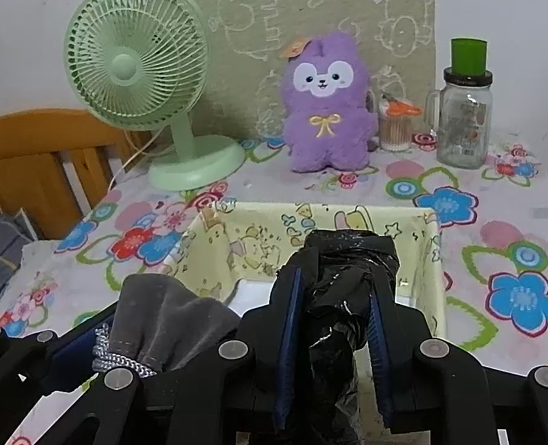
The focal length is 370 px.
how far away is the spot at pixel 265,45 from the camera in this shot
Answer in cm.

Around 59 centimetres

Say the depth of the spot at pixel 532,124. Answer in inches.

Around 22 inches

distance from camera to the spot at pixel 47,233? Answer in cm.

Around 97 centimetres

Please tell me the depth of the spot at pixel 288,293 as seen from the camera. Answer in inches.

Around 4 inches

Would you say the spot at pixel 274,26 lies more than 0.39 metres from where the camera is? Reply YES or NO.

YES

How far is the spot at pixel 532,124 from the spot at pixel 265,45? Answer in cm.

Around 51 centimetres

